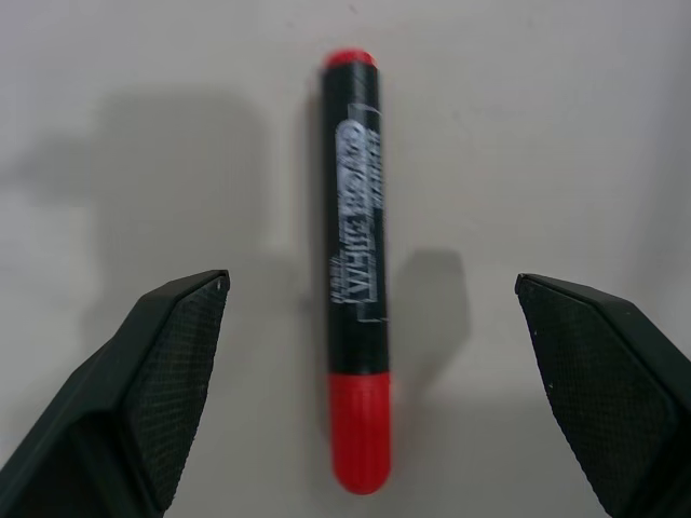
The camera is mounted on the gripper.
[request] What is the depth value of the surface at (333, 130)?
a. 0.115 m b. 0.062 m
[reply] a. 0.115 m
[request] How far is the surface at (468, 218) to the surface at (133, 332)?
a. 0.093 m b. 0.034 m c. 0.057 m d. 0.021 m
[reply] a. 0.093 m
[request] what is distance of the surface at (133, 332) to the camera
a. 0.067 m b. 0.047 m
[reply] a. 0.067 m
